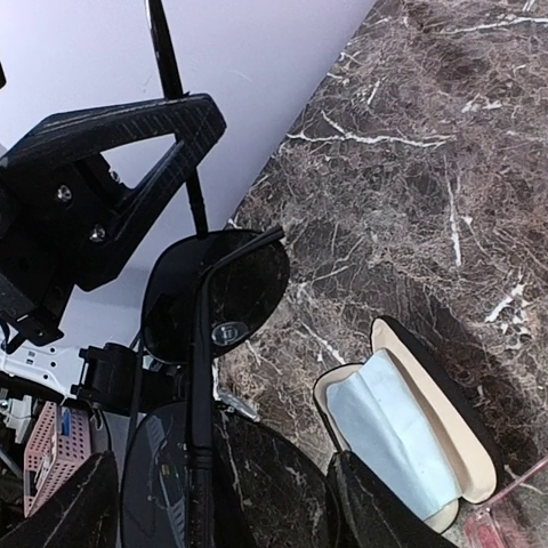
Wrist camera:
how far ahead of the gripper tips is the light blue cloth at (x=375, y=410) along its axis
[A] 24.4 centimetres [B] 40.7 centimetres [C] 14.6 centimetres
C
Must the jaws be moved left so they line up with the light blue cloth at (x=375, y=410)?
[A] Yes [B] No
B
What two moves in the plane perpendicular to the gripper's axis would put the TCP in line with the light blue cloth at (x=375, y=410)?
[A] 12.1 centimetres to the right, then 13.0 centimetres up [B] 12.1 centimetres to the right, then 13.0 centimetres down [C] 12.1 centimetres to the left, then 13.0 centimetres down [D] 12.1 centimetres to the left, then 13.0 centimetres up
B
